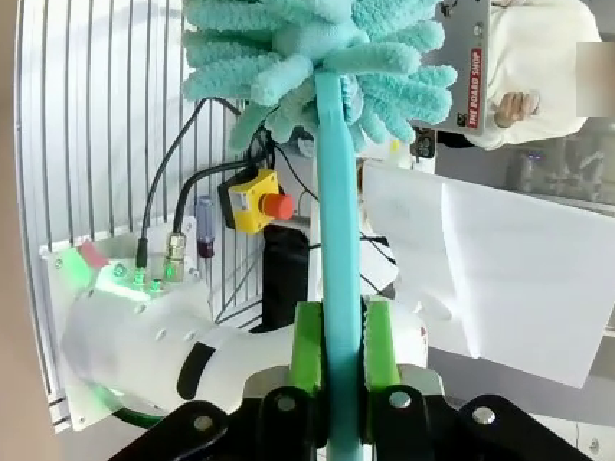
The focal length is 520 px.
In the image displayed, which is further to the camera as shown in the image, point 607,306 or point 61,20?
point 607,306

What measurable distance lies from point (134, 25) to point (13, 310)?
0.38 m

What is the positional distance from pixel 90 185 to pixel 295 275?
424 mm

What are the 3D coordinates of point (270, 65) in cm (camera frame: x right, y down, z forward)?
(-0.9, -3.9, 11.9)

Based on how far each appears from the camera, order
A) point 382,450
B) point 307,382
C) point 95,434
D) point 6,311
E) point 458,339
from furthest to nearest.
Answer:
1. point 458,339
2. point 95,434
3. point 6,311
4. point 307,382
5. point 382,450

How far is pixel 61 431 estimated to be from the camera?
1.937 feet

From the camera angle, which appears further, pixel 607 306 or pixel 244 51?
pixel 607 306

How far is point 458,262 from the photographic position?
0.76m

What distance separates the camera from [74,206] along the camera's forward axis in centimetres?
55.2

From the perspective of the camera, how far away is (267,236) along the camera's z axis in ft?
2.91

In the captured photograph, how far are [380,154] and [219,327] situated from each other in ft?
1.60

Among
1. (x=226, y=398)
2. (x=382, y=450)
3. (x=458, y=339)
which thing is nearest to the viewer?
(x=382, y=450)

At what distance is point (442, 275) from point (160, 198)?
1.402 feet

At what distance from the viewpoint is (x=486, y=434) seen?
0.09 m

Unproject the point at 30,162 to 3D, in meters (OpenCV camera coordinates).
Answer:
(-0.292, -0.069, 0.495)

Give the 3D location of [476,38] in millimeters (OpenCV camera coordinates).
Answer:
(312, -349, 881)

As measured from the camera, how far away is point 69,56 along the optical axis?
19.97 inches

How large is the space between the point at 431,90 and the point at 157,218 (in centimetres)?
58.0

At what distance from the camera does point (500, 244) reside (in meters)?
0.68

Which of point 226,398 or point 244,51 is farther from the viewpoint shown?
point 226,398

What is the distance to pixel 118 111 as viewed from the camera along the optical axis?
58.3cm

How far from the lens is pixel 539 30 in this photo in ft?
4.65

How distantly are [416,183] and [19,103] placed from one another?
0.48 m
